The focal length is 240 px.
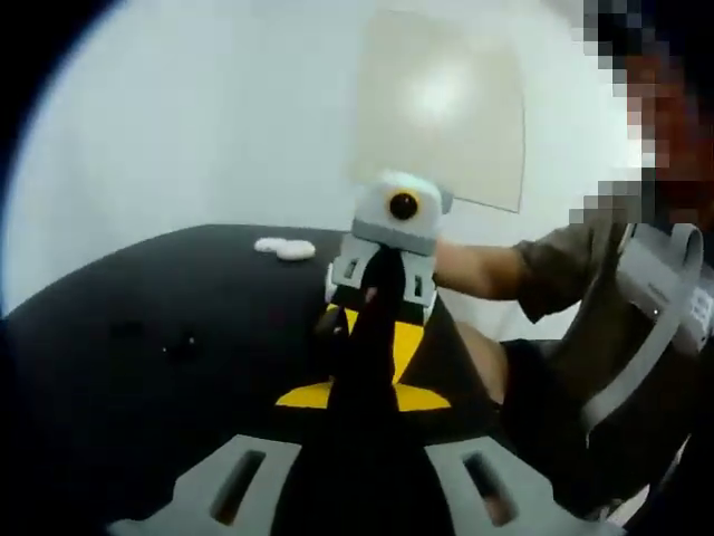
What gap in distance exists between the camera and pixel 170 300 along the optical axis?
18.4cm

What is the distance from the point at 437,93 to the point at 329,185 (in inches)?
18.16

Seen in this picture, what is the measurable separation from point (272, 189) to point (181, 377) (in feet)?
2.19

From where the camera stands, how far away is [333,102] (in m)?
0.56

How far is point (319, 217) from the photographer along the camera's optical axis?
0.69m

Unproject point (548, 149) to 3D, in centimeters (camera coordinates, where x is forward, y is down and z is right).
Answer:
(58.8, -47.3, 69.2)

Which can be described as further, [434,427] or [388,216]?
[388,216]

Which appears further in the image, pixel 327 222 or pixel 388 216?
pixel 327 222

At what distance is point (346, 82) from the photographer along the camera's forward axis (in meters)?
0.54

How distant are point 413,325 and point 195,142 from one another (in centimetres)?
81.3

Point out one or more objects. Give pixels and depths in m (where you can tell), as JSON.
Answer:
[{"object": "pale panel", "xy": [441, 106], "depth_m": 0.564}, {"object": "sleeve", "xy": [558, 268]}, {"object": "dark table", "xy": [134, 324]}]

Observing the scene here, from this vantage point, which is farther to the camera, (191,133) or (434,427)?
(191,133)

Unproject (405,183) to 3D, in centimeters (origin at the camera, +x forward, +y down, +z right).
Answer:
(17.7, -7.3, 3.3)

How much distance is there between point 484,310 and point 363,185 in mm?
616

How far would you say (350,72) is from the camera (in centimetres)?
52.4

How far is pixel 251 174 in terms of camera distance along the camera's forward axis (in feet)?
2.10

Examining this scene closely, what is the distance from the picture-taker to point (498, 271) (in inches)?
11.73

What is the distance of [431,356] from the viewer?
16.3 centimetres
